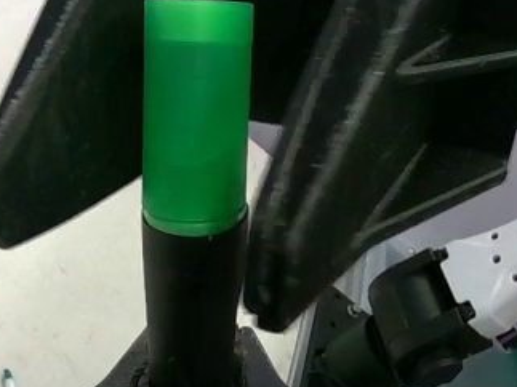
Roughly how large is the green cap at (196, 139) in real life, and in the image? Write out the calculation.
Actual size ~ 3.2 cm
Endpoints: (196, 235), (198, 0)
Size in the image = sqrt((198 - 196)**2 + (235 - 0)**2) = 235 px
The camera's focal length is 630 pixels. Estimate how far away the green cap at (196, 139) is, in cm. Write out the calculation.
Distance from the camera = focal length * actual size / size in the image = 630 * 3.2 / 235 = 8.6 cm
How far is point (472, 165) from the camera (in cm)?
11.4
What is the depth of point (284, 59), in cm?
13.8
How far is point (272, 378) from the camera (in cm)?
10.7
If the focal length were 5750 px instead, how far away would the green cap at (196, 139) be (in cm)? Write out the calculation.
Distance from the camera = focal length * actual size / size in the image = 5750 * 3.2 / 235 = 78.3 cm
